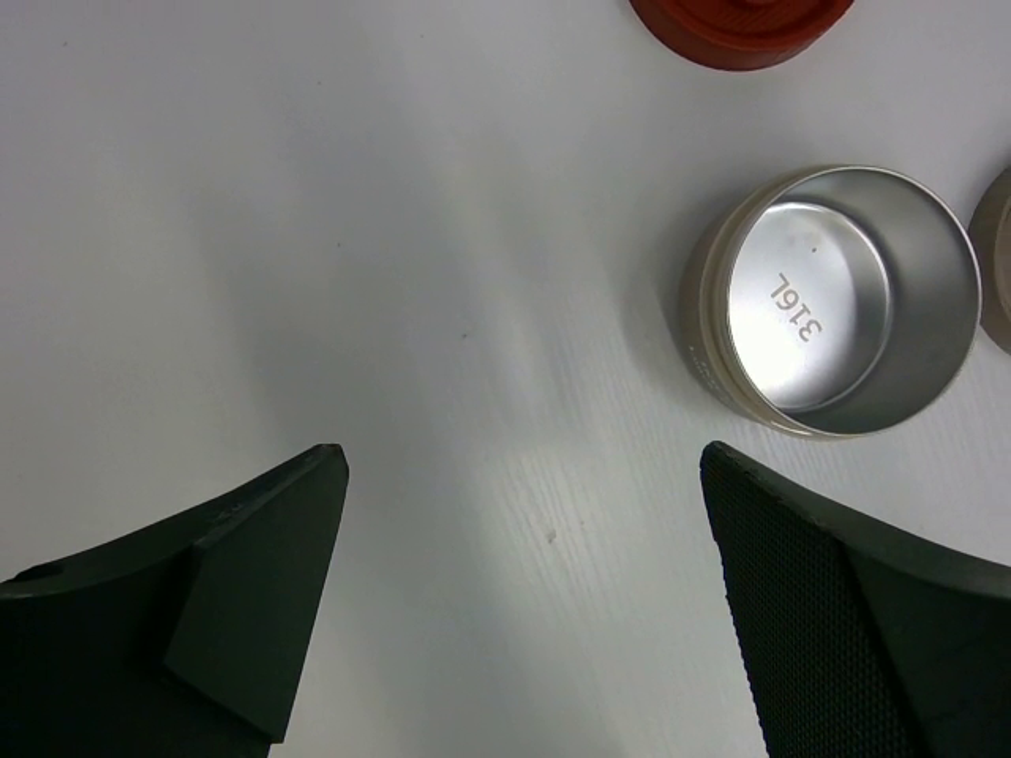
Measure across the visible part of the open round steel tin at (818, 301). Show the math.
Real span ≈ 11.9 cm
Endpoints: (681, 301), (980, 301)
Span in the image = 980 - 681 = 299 px
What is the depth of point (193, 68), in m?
0.269
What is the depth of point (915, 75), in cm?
29.3
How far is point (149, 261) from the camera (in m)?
0.273
